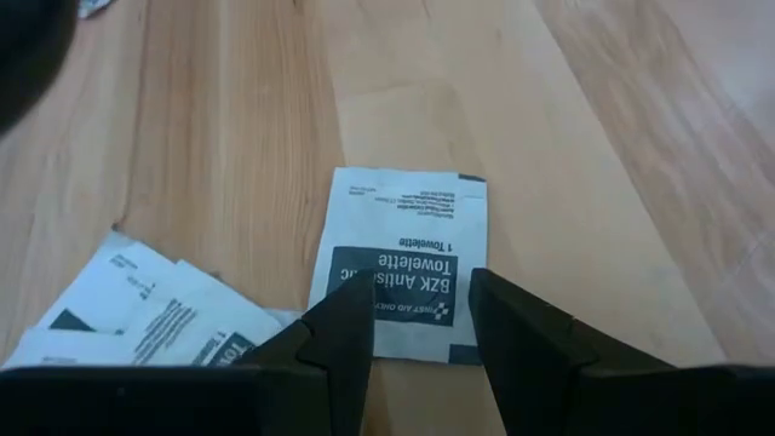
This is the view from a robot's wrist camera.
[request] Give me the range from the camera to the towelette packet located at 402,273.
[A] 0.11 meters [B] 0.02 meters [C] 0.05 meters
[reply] [A] 0.11 meters
